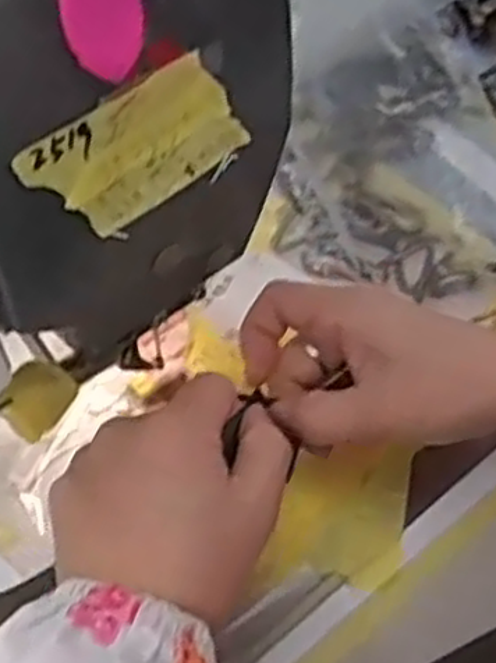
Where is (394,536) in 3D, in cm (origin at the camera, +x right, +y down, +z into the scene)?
(6.1, 8.5, 39.3)

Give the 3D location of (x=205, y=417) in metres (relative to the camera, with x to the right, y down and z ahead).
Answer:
(-0.015, 0.030, 0.336)

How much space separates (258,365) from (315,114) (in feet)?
0.650

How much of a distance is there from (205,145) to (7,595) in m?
0.199

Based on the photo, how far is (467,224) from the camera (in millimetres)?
490

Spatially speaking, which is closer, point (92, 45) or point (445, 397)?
point (92, 45)

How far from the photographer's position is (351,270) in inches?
18.64

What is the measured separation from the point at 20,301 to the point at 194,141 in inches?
2.63

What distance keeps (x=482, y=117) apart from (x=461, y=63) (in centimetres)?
4.9

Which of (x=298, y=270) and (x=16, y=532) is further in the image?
(x=298, y=270)

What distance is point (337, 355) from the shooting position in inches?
15.10

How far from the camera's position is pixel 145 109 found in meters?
0.256

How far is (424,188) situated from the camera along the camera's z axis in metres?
0.505

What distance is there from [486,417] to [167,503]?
13.0cm

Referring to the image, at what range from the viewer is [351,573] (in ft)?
1.255

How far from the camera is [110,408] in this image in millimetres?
431

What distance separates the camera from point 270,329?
388 millimetres

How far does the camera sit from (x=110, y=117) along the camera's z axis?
0.248 metres

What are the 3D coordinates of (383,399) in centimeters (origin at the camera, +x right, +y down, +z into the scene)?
(5.1, 2.6, 36.2)

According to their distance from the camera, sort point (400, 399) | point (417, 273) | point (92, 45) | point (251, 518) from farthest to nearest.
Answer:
1. point (417, 273)
2. point (400, 399)
3. point (251, 518)
4. point (92, 45)

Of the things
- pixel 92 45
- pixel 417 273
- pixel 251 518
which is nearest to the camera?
pixel 92 45

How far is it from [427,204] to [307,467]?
0.170 meters

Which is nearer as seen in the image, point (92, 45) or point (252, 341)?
point (92, 45)
